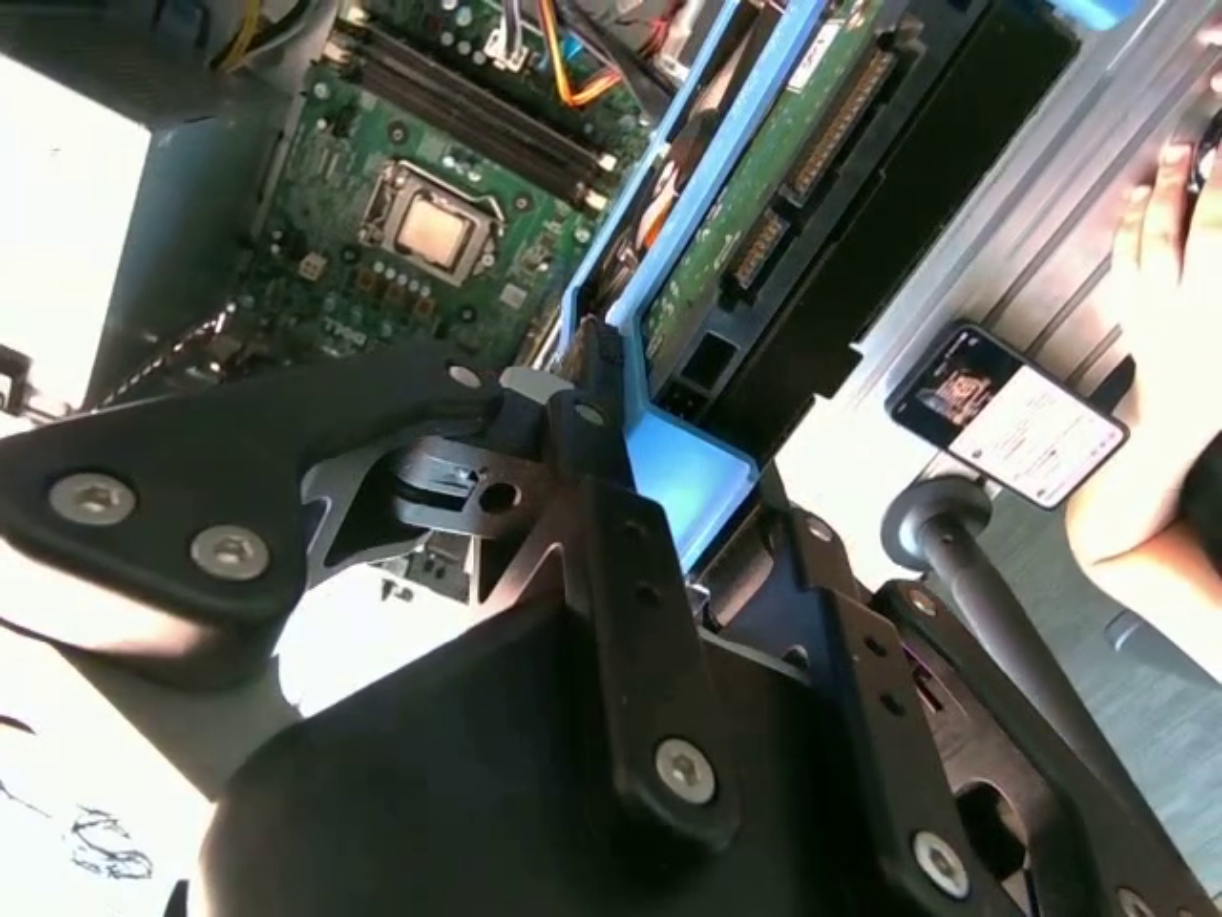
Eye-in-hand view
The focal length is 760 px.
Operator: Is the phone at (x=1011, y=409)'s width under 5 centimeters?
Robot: no
